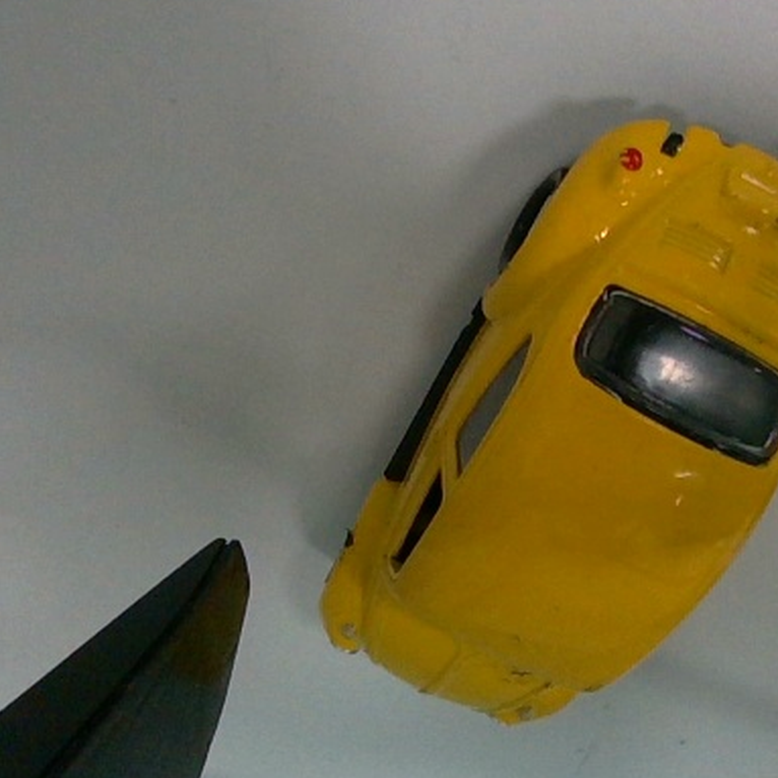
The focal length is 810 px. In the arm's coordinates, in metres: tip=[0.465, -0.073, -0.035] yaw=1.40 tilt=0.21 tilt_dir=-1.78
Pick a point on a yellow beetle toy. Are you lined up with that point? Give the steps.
Yellow beetle toy: pixel (618, 451)
Spot straight below the gripper: (555, 541)
Error right in the image ≈ 0.006 m
Error up in the image ≈ 0.015 m
Image right, in the arm's axes = (cos(yaw), sin(yaw)) = (cos(1.40), sin(1.40)) = (0.170, 0.985)
Image up, in the arm's axes = (-sin(yaw), cos(yaw)) = (-0.985, 0.170)
Move = error right × image right + error up × image up = 0.006 × (0.170, 0.985) + 0.015 × (-0.985, 0.170) = (-0.014, 0.008) m
Target = tip + move = (0.465, -0.073) + (-0.014, 0.008) = (0.451, -0.065) m
Length of the move = √((-0.014)² + 0.008²) = 0.016 m
Lined up (within 0.02 m)? 0.016 < 0.02, so yes
